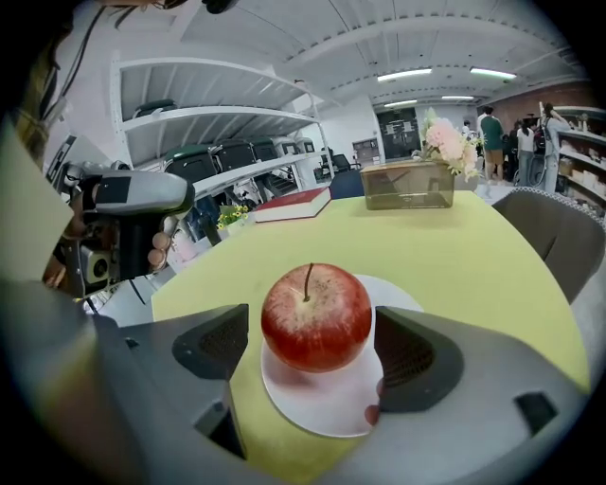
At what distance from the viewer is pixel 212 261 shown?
366 mm

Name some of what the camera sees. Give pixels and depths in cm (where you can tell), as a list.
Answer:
- red book [289,204]: 44.9 cm
- apple [314,317]
- plate [322,403]

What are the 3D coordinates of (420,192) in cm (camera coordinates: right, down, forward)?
(25.4, -10.2, 26.0)

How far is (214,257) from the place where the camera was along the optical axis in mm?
391

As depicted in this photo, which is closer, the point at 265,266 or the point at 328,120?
the point at 265,266

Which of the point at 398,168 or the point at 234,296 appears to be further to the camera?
the point at 398,168

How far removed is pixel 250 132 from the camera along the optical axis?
1236 mm

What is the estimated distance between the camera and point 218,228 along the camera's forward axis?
2.633ft

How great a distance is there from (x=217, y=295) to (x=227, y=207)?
732mm

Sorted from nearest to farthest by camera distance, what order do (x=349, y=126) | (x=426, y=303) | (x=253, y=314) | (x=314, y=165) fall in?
1. (x=426, y=303)
2. (x=253, y=314)
3. (x=349, y=126)
4. (x=314, y=165)

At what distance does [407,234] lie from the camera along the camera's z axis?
0.221 meters

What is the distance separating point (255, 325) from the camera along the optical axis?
0.159m

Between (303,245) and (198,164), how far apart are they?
0.816 m

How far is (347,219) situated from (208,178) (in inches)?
29.08

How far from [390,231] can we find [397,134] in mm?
6790

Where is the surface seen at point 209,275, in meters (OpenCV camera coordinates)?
(-0.236, 0.089, 0.304)

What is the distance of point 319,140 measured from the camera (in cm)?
454.0

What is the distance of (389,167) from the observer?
0.875ft
